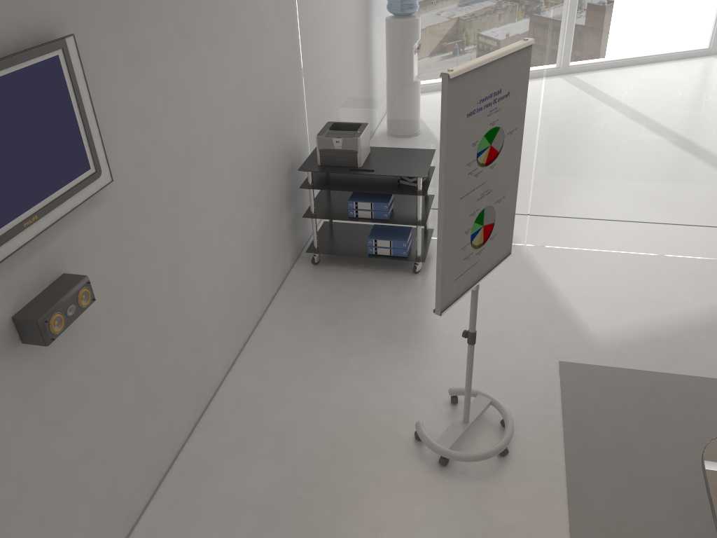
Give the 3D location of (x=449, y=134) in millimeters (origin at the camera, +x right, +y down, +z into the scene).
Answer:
(342, -506, 2344)

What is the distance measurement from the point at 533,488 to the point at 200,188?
240cm

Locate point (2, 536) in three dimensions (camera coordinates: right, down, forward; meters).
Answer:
(-1.28, 0.96, 2.24)

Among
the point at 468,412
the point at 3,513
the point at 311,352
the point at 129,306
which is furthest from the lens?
the point at 311,352

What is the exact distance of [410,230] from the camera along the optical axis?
16.5 feet

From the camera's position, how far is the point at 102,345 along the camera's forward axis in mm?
2722

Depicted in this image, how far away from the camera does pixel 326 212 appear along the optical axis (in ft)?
16.4

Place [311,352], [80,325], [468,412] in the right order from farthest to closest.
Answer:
[311,352], [468,412], [80,325]

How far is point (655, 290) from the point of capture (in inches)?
184

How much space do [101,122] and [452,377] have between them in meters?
2.50

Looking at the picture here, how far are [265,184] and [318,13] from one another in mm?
1405

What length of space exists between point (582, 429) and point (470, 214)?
1.61m

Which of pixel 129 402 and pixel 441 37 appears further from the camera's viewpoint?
pixel 441 37

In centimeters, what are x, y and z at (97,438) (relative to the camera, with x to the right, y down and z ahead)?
(-115, 75, 274)

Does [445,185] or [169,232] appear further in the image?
[169,232]

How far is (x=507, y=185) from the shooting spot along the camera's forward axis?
114 inches

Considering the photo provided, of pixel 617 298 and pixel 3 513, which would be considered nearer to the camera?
pixel 3 513

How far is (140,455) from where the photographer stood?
3.10 m

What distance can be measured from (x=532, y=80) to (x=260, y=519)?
3.53 meters

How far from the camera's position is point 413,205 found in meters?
5.03

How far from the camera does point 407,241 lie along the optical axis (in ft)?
16.0

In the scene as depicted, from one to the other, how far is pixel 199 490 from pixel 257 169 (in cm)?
211

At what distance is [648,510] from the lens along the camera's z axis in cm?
305
